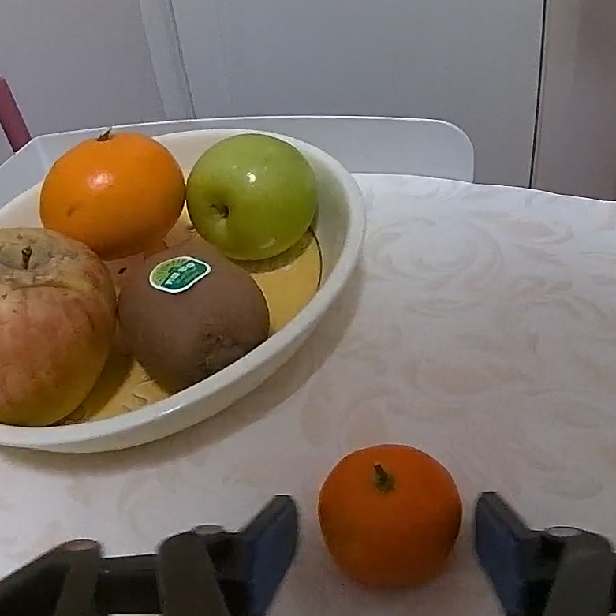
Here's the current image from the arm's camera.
The real width of the small orange at (x=388, y=509) is roughly 4 cm.
Of the kiwi and the white bowl, the one sitting further away is the white bowl.
